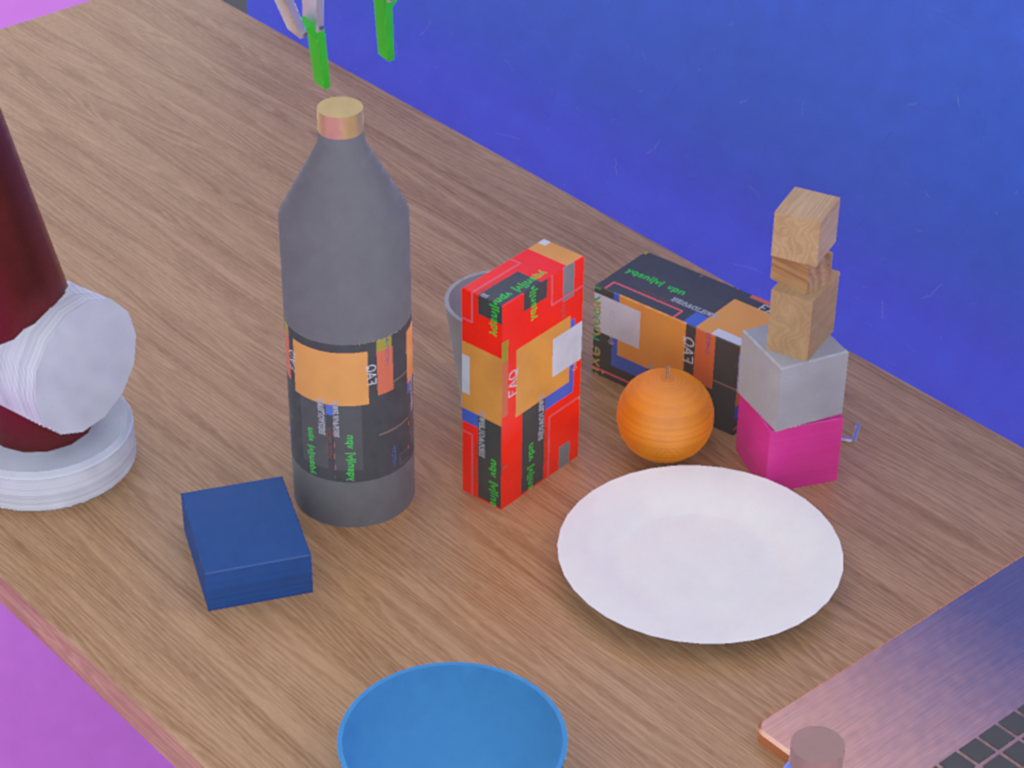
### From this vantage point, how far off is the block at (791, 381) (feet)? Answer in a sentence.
In camera coordinates, the block at (791, 381) has a depth of 5 ft.

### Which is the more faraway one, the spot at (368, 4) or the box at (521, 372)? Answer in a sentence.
In this photo, of the spot at (368, 4) and the box at (521, 372), the more distant one is the spot at (368, 4).

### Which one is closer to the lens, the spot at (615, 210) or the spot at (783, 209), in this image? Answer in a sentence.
Weighing the spot at (615, 210) against the spot at (783, 209) for camera distance, the nearer is the spot at (783, 209).

